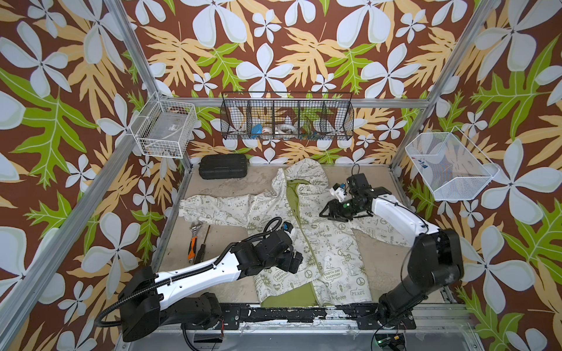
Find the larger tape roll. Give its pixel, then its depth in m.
(286, 129), 1.002 m
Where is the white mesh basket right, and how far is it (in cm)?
(453, 168), 83.0 cm
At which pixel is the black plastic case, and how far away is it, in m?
(211, 166), 1.161 m
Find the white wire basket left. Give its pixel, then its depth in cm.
(166, 129), 87.3 cm
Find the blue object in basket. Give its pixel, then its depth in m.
(258, 129), 0.944 m
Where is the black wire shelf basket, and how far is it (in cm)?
(256, 115), 97.7 cm
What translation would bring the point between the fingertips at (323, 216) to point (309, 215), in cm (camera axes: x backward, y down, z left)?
-15.1, 1.5, 3.5
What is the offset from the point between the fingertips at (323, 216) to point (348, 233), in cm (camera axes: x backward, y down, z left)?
-7.7, 8.6, -12.8
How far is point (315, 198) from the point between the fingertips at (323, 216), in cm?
20.8
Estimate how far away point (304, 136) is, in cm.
97.0
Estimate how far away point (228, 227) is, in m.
0.982
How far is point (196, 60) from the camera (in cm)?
83.5
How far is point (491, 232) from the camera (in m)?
0.670
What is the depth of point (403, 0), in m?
0.699
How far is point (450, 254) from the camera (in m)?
0.466
